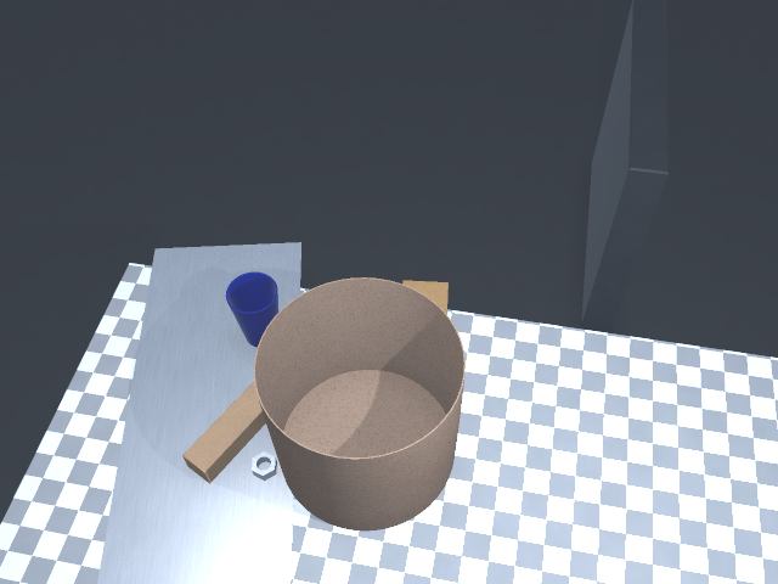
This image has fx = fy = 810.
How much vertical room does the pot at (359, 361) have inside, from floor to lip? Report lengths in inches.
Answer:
8.8
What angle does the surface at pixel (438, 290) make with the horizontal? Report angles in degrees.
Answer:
0
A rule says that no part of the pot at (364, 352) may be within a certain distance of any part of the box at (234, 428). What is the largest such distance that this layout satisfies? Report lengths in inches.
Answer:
0.7
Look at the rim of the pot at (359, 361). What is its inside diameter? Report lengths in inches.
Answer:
9.9
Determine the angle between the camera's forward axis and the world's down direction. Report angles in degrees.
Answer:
37
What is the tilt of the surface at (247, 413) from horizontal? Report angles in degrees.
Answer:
0
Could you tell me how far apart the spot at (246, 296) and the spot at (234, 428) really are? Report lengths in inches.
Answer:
8.4
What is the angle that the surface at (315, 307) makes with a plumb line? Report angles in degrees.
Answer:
0
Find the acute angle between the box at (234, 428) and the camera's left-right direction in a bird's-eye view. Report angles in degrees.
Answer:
53
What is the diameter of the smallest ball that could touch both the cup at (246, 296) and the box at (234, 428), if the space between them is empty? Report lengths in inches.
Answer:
3.0
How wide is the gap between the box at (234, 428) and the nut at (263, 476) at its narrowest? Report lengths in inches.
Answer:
1.1
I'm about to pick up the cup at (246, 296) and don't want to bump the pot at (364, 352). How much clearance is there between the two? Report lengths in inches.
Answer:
3.6
